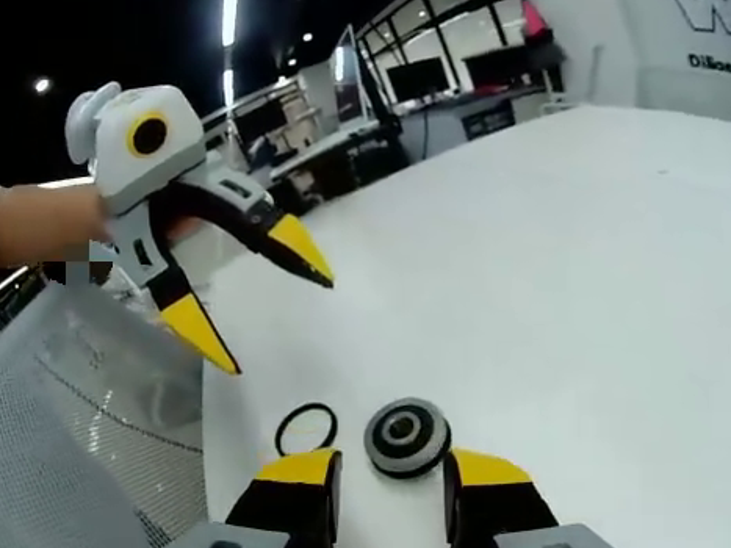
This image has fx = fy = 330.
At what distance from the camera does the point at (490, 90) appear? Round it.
1.93 m
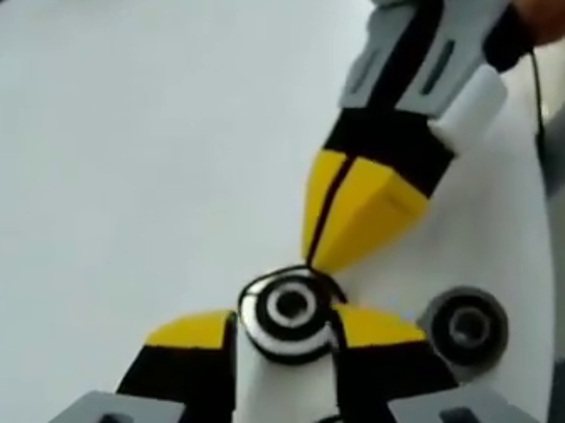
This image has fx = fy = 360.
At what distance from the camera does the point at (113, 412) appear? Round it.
0.06 m
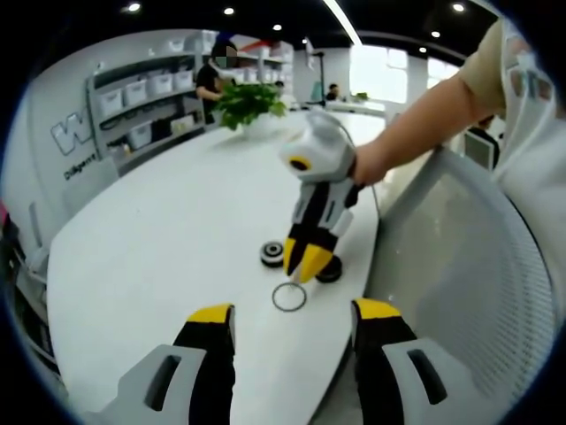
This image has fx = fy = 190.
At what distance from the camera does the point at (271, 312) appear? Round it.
0.21 m
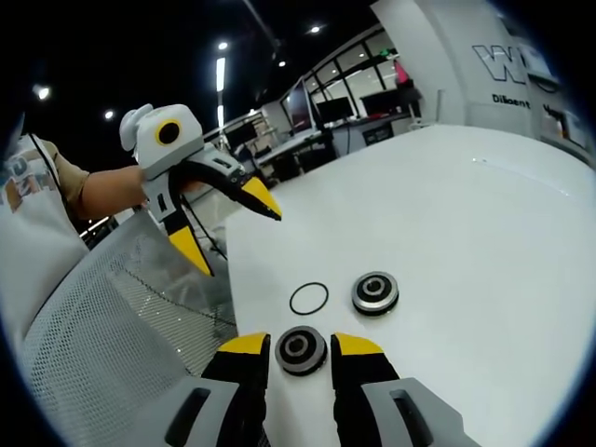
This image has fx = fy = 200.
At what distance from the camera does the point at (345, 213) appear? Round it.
0.32 m
